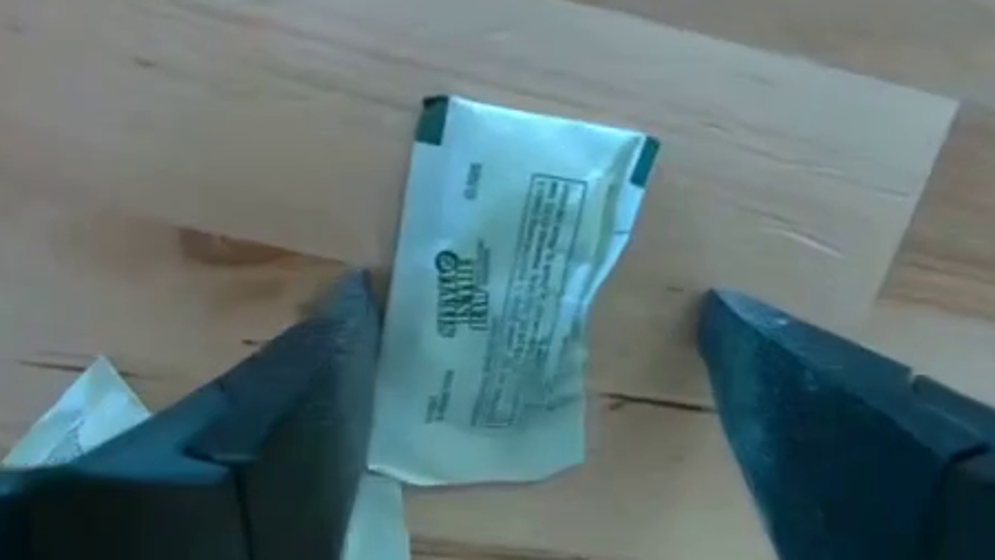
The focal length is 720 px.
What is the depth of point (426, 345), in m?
0.103
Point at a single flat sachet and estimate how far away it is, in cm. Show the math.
Position in the image: (506, 265)
Endpoints: (469, 484), (541, 116)
Apparent span = sqrt((541 - 469)^2 + (484 - 116)^2) = 375 px
Real span ≈ 5.5 cm
Depth = focal length * real span / apparent span = 720 * 5.5 / 375 = 10.6 cm
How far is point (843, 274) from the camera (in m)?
0.103
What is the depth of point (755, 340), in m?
0.089
